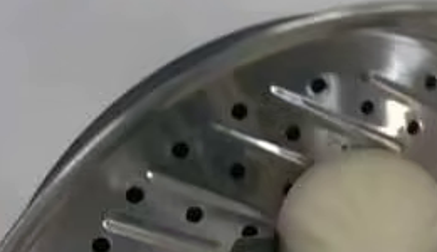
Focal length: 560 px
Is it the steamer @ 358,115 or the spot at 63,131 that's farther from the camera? spot at 63,131
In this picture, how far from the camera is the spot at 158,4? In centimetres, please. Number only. 36.9
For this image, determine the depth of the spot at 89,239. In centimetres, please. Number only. 22.9
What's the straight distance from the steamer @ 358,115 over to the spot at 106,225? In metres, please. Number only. 0.112
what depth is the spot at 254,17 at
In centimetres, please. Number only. 37.5
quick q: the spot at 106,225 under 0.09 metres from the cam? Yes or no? no
